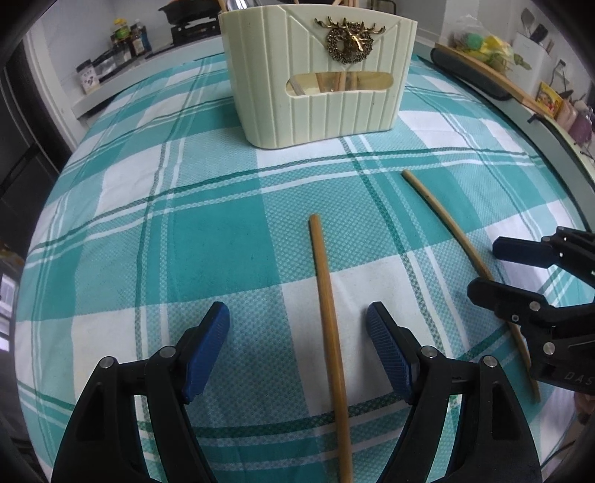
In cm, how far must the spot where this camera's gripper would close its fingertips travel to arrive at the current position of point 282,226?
5.0

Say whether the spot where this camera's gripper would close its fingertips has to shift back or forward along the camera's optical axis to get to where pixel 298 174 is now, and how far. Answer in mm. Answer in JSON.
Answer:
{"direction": "forward", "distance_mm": 36}

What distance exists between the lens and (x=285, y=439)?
0.274 feet

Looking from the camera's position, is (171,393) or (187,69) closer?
(171,393)

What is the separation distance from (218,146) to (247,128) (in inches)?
1.32

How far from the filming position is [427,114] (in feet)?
0.738

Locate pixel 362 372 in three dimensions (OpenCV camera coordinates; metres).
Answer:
(0.033, 0.063, 0.100)

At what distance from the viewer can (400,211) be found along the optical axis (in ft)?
0.483

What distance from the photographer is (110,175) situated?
7.32 inches

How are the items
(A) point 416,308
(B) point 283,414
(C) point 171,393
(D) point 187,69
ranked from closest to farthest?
(C) point 171,393, (B) point 283,414, (A) point 416,308, (D) point 187,69

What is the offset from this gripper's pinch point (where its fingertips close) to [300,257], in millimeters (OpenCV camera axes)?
(3, -28, 2)

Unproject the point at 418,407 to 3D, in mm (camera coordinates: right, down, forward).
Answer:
(35, 47, 47)

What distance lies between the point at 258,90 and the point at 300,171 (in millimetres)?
70

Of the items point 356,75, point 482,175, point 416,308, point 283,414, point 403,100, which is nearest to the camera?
point 283,414

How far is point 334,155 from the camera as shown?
0.583ft

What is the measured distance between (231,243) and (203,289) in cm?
3.4

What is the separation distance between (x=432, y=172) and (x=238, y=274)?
17.8 centimetres

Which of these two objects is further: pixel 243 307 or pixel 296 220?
pixel 296 220

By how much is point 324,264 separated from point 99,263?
17.2 cm

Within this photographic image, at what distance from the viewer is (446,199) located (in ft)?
0.504

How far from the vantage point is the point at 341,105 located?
0.161m

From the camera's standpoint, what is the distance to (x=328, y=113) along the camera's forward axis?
0.539ft

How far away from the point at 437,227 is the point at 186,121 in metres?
0.280

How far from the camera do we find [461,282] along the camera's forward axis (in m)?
0.120

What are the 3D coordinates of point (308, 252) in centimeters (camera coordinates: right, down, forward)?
(0.7, 0.3, 13.5)

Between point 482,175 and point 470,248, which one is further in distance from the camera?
point 482,175

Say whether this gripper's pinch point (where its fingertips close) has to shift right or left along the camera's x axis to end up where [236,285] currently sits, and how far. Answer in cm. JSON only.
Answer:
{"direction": "left", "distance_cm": 3.3}
